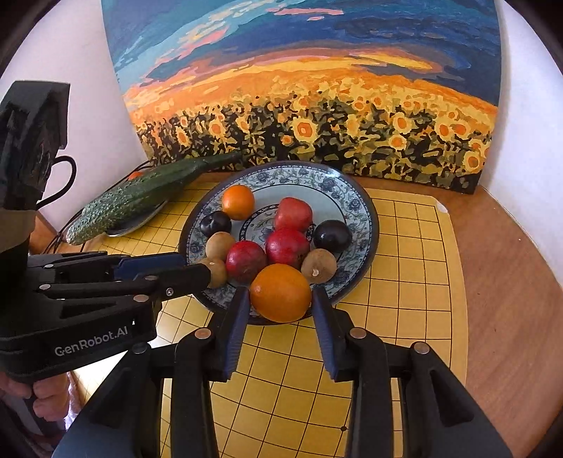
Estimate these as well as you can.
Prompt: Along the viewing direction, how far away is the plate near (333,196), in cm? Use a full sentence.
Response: The plate near (333,196) lies at roughly 20.3 centimeters from the camera.

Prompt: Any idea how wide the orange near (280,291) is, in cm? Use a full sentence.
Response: The real width of the orange near (280,291) is roughly 3.4 centimeters.

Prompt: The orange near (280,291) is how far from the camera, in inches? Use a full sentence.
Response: The orange near (280,291) appears at a camera distance of 4.4 inches.

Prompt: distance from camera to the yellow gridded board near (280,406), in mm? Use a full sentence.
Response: Seen from the camera, the yellow gridded board near (280,406) lies at a depth of 108 millimeters.

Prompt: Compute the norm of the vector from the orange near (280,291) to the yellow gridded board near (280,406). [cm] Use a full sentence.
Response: The vector from the orange near (280,291) to the yellow gridded board near (280,406) has a length of 8.1 centimeters.

